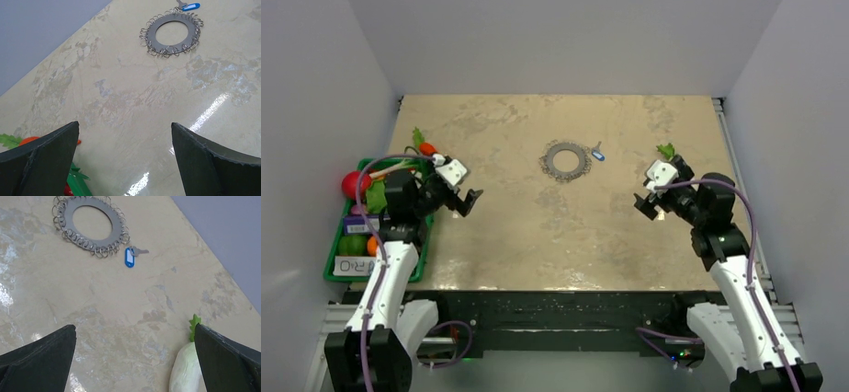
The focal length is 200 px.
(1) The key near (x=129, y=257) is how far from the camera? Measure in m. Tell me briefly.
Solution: From the viewpoint of this photo, the key near (x=129, y=257) is 0.448 metres away.
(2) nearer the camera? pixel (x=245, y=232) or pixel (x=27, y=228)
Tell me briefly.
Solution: Between pixel (x=245, y=232) and pixel (x=27, y=228), the lens is nearest to pixel (x=27, y=228).
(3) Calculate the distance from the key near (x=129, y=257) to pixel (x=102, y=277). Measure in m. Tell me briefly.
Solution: The distance of the key near (x=129, y=257) from pixel (x=102, y=277) is about 0.085 metres.
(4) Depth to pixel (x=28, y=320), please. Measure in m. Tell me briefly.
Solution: Pixel (x=28, y=320) has a depth from the camera of 0.315 metres.
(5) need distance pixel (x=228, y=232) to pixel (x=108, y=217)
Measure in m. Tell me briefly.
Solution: From pixel (x=228, y=232) to pixel (x=108, y=217) it is 0.327 metres.
